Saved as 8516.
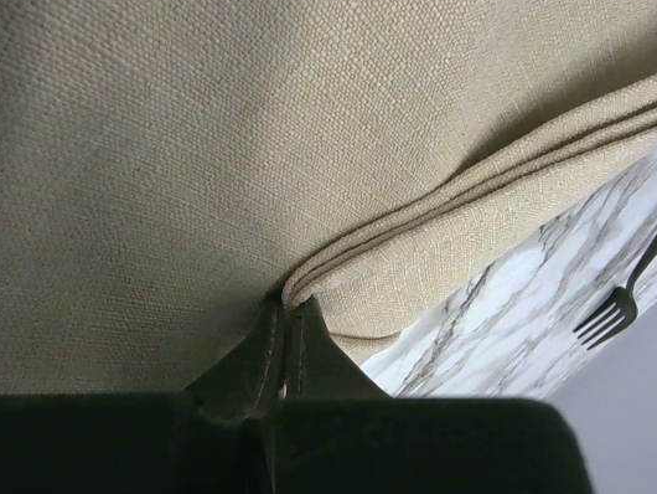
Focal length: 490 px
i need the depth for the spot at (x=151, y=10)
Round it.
About 8 cm from the camera.
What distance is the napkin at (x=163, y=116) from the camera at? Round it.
I'd say 9 cm.
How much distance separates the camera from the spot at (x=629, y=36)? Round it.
Around 15 cm.
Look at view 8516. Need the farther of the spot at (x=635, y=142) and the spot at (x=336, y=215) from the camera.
The spot at (x=635, y=142) is further.
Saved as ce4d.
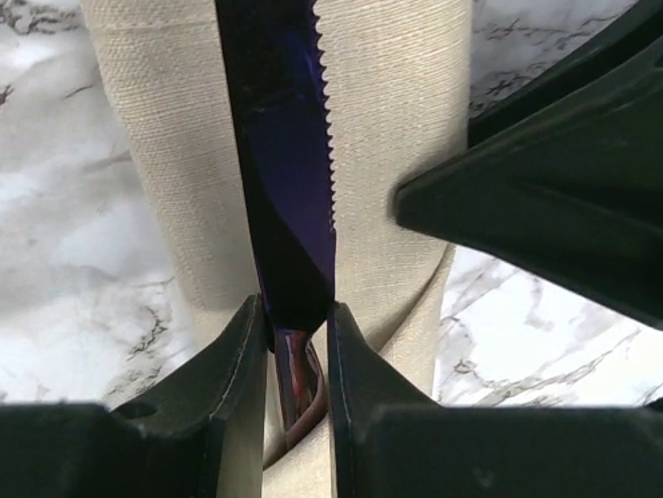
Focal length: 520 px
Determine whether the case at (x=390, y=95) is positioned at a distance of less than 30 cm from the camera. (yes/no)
Yes
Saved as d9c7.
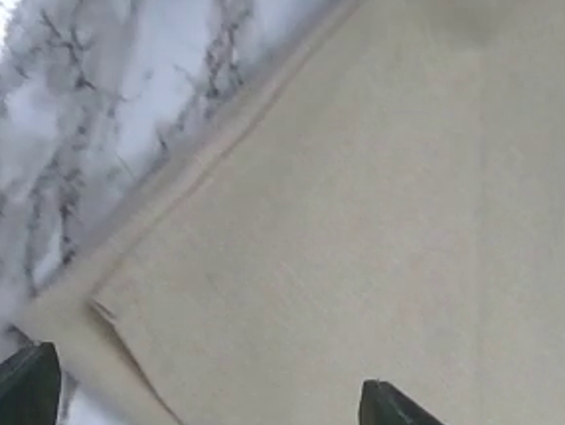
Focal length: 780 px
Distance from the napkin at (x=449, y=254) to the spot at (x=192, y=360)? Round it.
About 11 cm, straight-line.
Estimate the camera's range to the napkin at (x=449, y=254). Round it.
The napkin at (x=449, y=254) sits about 30 cm away.
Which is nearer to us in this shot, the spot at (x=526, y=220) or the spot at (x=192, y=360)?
Looks like the spot at (x=192, y=360).
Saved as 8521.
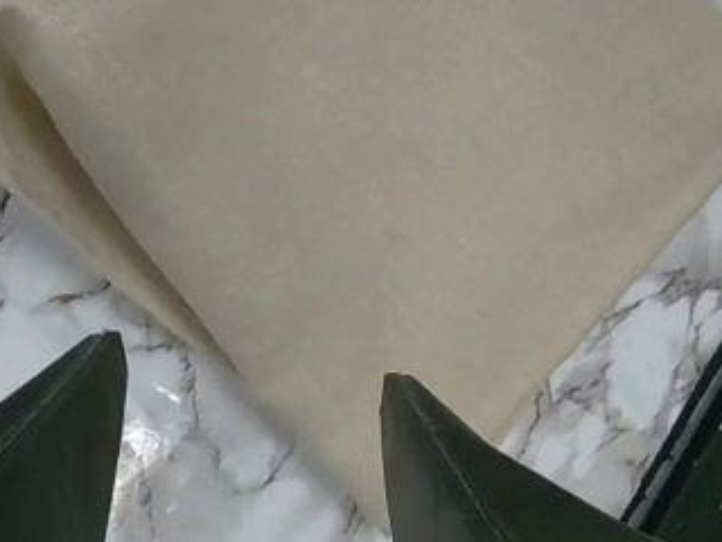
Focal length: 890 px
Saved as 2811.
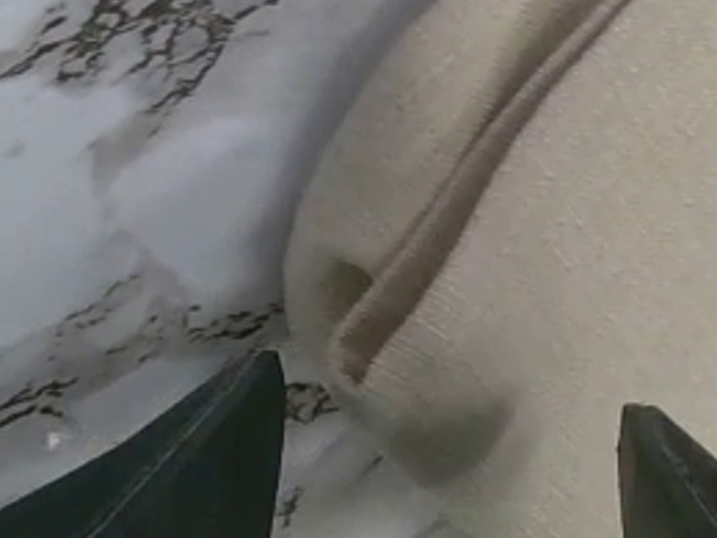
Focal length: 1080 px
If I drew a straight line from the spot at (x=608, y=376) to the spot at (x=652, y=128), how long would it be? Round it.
The distance is about 5 cm.
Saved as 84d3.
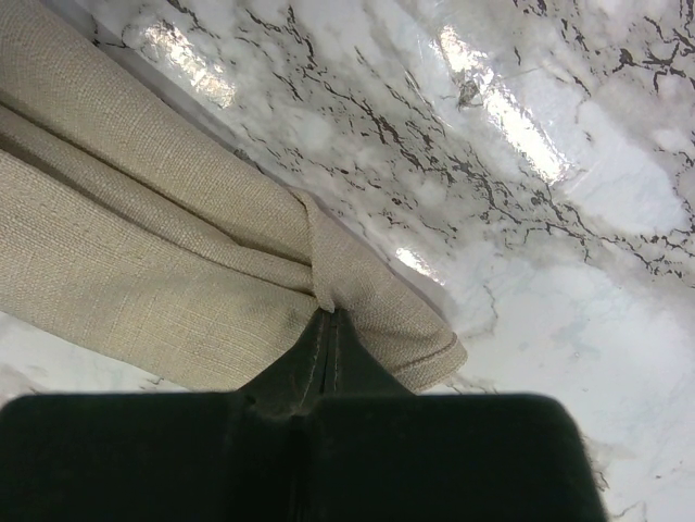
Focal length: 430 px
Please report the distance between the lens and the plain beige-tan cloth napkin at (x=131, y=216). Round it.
About 12 cm.
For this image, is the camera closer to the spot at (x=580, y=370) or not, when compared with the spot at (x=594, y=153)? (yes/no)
No
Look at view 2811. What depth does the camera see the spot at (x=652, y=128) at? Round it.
Roughly 19 cm.
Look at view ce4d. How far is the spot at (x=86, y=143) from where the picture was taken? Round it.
Looks like 13 cm.
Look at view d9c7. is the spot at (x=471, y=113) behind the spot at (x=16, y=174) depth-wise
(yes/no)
Yes
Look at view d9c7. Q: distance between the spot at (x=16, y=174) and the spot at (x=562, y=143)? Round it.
I get 22 cm.
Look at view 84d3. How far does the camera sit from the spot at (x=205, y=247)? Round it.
It's about 13 cm away.
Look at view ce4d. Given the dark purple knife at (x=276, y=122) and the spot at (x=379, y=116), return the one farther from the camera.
I'd go with the spot at (x=379, y=116).
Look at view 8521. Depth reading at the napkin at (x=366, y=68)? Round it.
The napkin at (x=366, y=68) sits about 32 cm away.
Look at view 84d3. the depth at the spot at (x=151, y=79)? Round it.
Approximately 12 cm.
